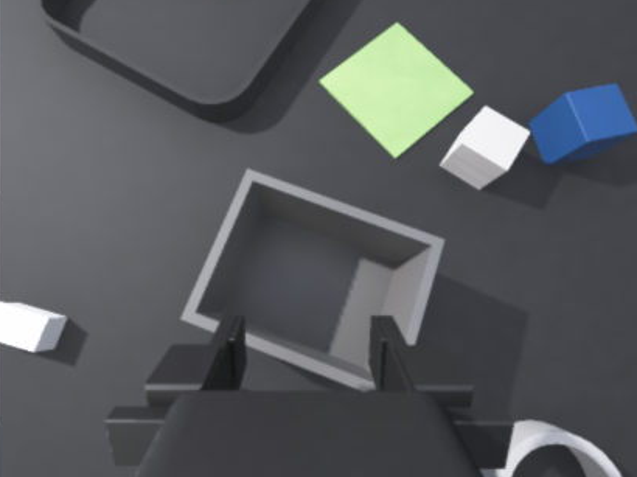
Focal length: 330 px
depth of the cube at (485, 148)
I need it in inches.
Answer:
Roughly 10.3 inches.
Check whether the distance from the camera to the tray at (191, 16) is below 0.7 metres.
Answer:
Yes.
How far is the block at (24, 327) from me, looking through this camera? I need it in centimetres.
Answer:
Roughly 22.4 centimetres.
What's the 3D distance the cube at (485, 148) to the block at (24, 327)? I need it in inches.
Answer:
Roughly 14.6 inches.
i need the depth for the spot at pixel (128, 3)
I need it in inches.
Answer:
Roughly 12.3 inches.
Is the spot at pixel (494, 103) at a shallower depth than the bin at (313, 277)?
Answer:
No.
